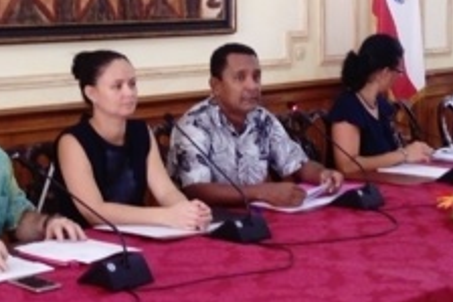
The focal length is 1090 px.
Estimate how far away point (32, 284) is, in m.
1.785
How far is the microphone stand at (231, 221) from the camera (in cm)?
213.7
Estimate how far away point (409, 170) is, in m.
3.016
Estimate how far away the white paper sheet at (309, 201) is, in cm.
259.8
